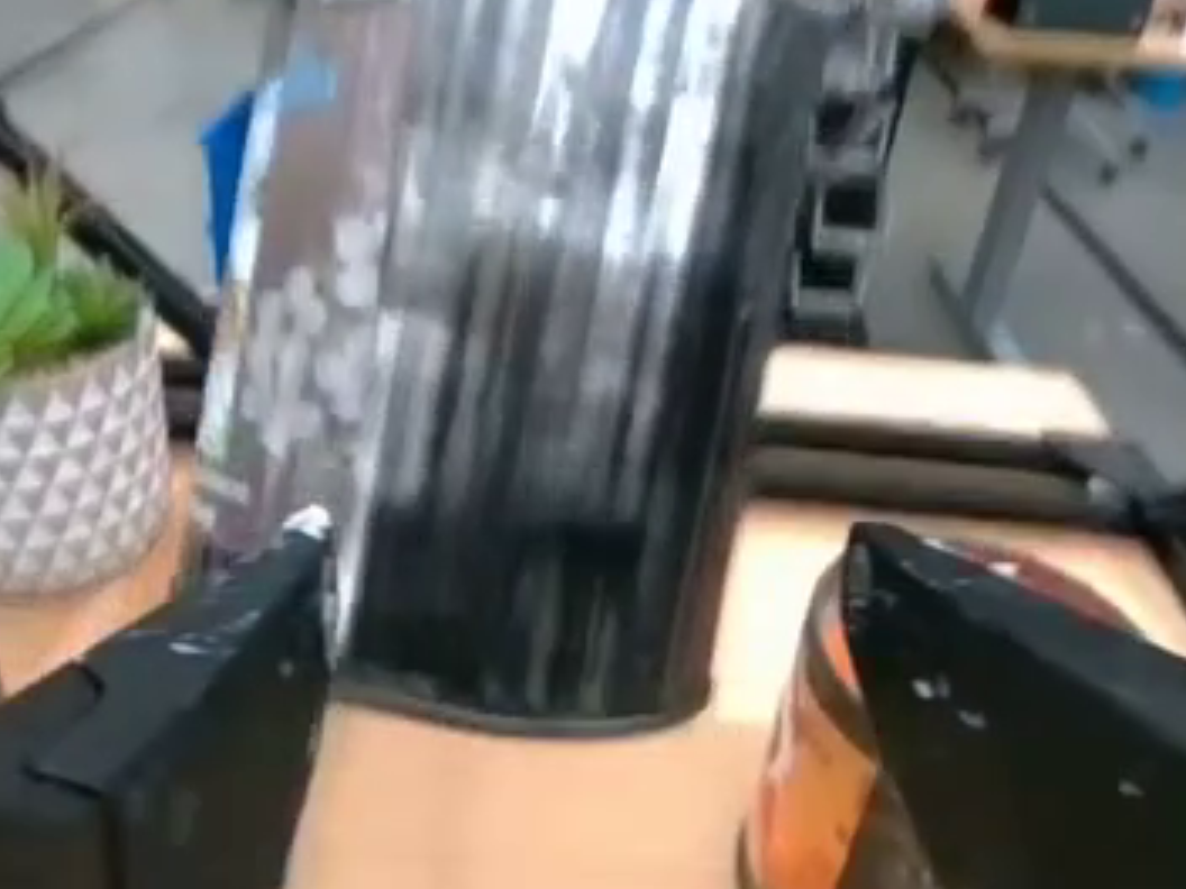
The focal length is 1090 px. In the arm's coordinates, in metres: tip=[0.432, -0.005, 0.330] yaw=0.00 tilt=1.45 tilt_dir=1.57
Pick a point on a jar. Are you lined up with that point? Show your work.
Jar: at (523, 274)
Going straight down, the gripper lands at: (570, 683)
Offset right in the image: about -0.007 m
Offset up in the image: about 0.019 m
Image right, in the arm's axes = (cos(yaw), sin(yaw)) = (cos(0.00), sin(0.00)) = (1.000, 0.000)
Image up, in the arm's axes = (-sin(yaw), cos(yaw)) = (0.000, 1.000)
Move = offset right * image right + offset up * image up = -0.007 * (1.000, 0.000) + 0.019 * (0.000, 1.000) = (-0.007, 0.019) m
New position = tip + move = (0.432, -0.005) + (-0.007, 0.019) = (0.425, 0.014) m
Length of the move = sqrt((-0.007)^2 + 0.019^2) = 0.02025 m
Lined up (within 0.02 m)? 0.02025 >= 0.02, so no
